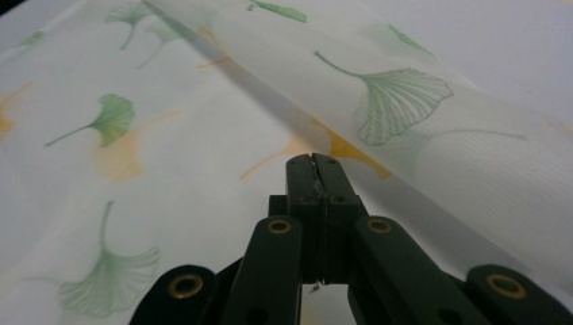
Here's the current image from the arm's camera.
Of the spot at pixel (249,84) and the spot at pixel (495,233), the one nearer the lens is the spot at pixel (495,233).
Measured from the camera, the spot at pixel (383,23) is 20.6 cm away.
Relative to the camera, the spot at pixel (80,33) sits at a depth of 26.3 cm.
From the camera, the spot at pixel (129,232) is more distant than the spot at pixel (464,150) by 2.1 cm.
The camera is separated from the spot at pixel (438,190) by 14.1 cm.
